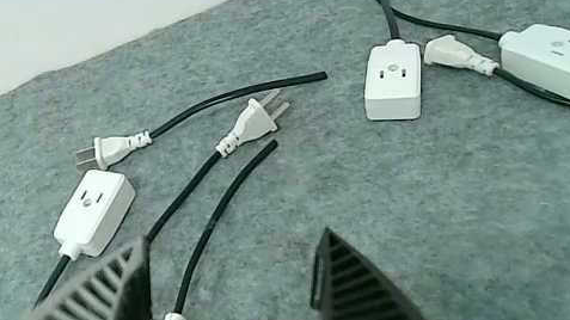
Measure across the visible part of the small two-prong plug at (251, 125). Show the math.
Real size ≈ 2.0 cm
Opposite edges: (244, 110), (258, 138)
Size in pixels = √((258 − 244)² + (138 − 110)²) = 31 px
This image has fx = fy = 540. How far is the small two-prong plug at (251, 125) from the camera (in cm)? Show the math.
Distance from the camera = focal length × real size ÷ size in pixels = 540 × 2.0 ÷ 31 = 34.8 cm
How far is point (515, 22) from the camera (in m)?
0.342
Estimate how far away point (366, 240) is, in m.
0.268
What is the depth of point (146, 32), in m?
0.476
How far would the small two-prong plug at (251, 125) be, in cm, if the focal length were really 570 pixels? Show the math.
Distance from the camera = focal length × real size ÷ size in pixels = 570 × 2.0 ÷ 31 = 36.8 cm
